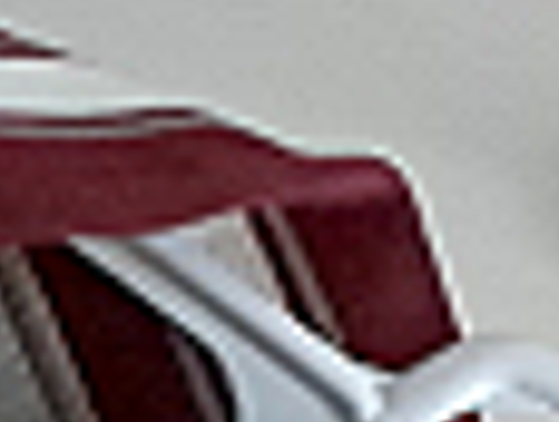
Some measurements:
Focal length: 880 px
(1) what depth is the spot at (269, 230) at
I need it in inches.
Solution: The spot at (269, 230) sits about 5.2 in away.
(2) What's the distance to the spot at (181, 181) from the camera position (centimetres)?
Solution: Maybe 10.7 cm.
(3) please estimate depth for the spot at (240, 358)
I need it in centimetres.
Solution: Estimated at 12.1 cm.
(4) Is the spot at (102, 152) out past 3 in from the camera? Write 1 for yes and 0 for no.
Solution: 1
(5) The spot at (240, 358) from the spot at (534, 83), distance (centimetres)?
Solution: 12.5 cm
